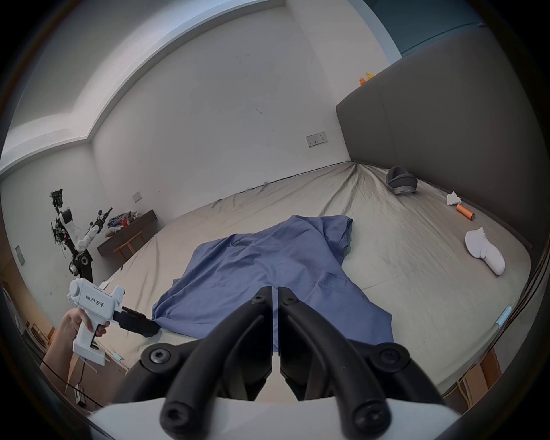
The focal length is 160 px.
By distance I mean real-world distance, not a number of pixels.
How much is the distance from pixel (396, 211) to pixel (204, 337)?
~0.59 m
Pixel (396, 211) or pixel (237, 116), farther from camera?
pixel (237, 116)
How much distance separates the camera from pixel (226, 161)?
~1.41 m
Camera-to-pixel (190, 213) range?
~1.54 m
